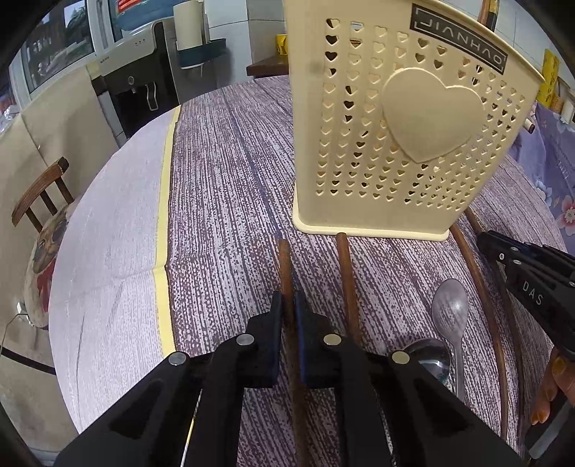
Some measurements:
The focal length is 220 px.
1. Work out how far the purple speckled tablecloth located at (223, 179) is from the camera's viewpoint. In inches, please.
7.6 inches
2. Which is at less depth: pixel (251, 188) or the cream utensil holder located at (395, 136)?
the cream utensil holder located at (395, 136)
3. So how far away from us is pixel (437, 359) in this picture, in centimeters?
8.3 centimeters
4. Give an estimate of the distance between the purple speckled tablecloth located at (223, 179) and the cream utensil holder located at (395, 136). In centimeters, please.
15.4 centimeters
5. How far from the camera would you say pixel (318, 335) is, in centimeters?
8.2 centimeters
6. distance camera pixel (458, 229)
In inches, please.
6.0 inches
